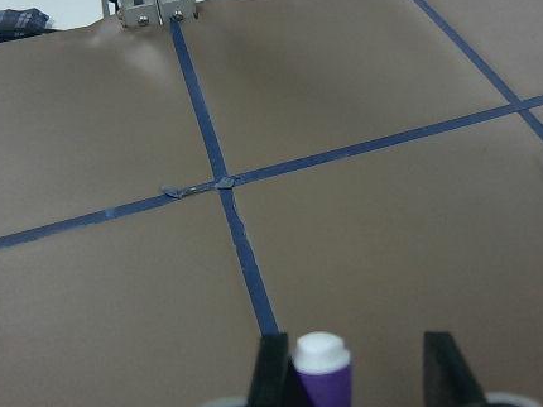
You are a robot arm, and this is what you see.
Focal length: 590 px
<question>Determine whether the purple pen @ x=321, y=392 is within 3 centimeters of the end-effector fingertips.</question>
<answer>Yes</answer>
